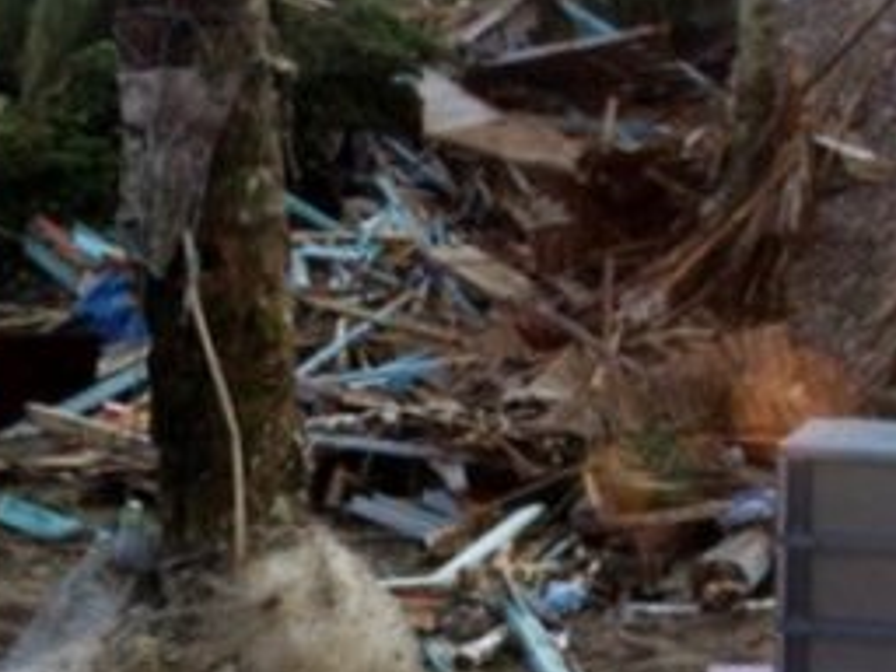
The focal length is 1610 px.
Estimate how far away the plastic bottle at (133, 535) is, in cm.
388.7
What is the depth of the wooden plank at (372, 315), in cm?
362.1
